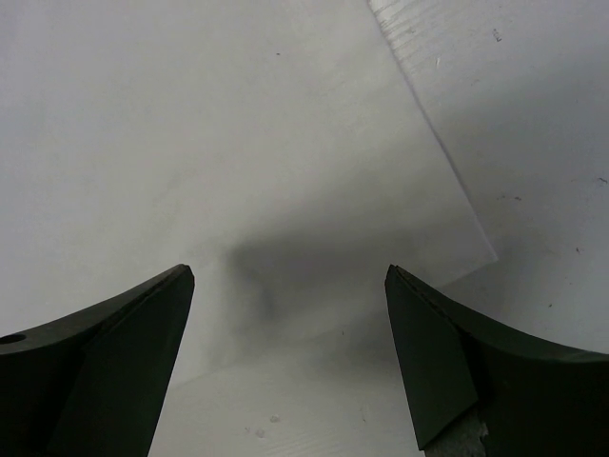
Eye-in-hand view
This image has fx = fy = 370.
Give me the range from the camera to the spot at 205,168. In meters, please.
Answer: Estimated at 0.165 m.
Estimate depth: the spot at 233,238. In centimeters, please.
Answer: It's roughly 17.3 cm from the lens.
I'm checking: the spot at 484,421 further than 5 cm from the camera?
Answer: yes
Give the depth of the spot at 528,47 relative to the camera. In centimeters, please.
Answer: Approximately 12.7 cm.
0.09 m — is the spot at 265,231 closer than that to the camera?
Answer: no
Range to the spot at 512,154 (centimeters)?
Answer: Approximately 13.9 cm.
